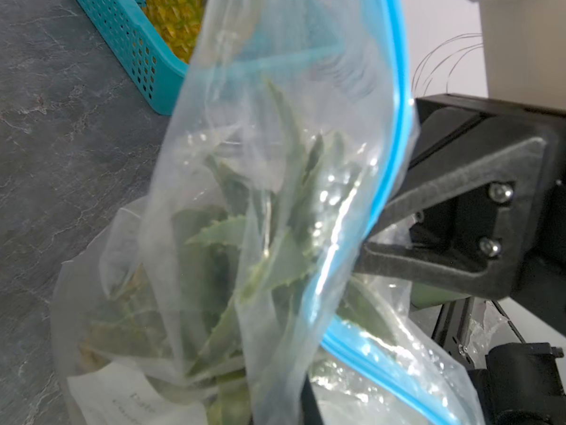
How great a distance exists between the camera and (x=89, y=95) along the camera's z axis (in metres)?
0.321

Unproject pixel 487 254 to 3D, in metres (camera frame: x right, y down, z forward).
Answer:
(0.078, 0.014, 0.122)

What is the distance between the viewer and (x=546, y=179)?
0.353ft

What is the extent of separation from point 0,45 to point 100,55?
8.6 cm

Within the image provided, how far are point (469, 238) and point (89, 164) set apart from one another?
311 mm

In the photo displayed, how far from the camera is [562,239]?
0.383ft

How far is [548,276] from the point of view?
118mm

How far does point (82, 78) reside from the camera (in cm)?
32.2

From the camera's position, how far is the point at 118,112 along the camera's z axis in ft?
1.095

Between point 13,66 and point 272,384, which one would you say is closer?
point 272,384

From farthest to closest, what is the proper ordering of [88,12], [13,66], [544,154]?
[88,12] > [13,66] > [544,154]

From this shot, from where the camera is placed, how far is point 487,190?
0.375 ft

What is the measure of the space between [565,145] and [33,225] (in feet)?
1.080

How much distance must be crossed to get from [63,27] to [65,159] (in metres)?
0.157

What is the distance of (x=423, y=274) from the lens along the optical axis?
122 mm

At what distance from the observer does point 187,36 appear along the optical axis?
0.970 feet

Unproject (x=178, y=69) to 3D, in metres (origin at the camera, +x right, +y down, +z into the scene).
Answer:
(-0.089, -0.114, 0.263)

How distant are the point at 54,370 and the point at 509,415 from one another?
1.428 ft

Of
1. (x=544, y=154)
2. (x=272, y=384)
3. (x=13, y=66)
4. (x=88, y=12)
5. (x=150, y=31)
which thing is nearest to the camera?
(x=272, y=384)

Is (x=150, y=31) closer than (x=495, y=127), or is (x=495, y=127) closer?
(x=495, y=127)

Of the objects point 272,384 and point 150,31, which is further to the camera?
point 150,31

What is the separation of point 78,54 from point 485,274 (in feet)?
1.332

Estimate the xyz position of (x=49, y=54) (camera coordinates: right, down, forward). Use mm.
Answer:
(-237, -151, 313)
